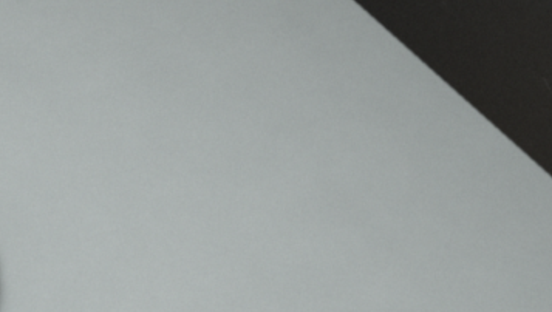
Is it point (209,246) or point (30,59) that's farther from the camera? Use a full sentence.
Comparing point (209,246) with point (30,59), the object at greater depth is point (30,59).
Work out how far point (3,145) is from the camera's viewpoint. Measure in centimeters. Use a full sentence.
The distance between the lens and point (3,145) is 87.5 cm.
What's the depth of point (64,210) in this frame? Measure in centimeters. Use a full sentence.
Measured from the camera, point (64,210) is 83.2 cm away.
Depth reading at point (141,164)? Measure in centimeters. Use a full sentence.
Looking through the camera, point (141,164) is about 88.7 cm away.
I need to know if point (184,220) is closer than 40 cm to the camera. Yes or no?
no
